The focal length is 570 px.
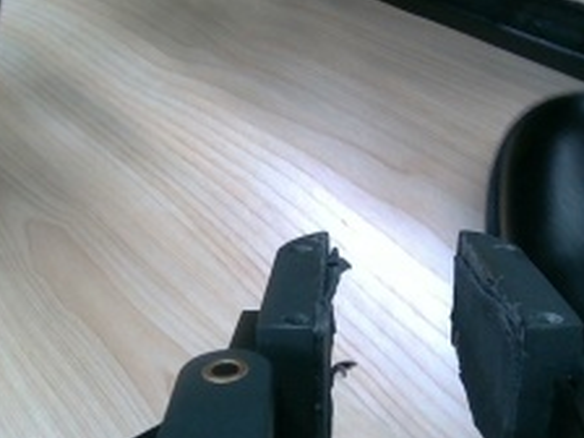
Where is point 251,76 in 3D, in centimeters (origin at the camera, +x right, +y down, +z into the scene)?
(-2.0, -7.4, 30.3)

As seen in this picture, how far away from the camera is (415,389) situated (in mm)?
194

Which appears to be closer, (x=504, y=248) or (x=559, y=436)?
(x=559, y=436)

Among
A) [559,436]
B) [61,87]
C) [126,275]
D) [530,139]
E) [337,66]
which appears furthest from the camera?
[61,87]

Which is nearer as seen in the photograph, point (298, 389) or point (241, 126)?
point (298, 389)

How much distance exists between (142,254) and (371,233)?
0.107 metres

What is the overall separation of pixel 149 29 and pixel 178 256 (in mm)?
163

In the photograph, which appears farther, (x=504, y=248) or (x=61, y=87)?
(x=61, y=87)

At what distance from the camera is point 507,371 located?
0.241ft

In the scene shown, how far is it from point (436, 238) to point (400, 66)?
0.096 metres

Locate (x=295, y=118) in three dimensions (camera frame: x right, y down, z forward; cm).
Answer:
(0.3, -4.8, 27.8)

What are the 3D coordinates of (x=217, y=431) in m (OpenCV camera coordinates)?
(-0.008, 0.023, 0.061)

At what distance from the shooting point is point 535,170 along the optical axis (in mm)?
170

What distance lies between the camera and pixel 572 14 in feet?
0.785

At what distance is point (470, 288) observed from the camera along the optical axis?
0.092 metres

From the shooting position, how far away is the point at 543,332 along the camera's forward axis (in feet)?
0.227

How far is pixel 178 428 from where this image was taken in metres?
0.061

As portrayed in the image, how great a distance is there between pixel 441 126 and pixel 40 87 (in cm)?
24.6

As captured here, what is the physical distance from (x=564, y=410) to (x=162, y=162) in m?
0.249

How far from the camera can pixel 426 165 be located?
9.41 inches

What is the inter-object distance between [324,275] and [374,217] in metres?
0.146

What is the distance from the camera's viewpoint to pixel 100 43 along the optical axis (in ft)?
1.188

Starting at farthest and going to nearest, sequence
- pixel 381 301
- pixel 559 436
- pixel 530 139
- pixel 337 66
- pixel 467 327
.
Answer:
1. pixel 337 66
2. pixel 381 301
3. pixel 530 139
4. pixel 467 327
5. pixel 559 436
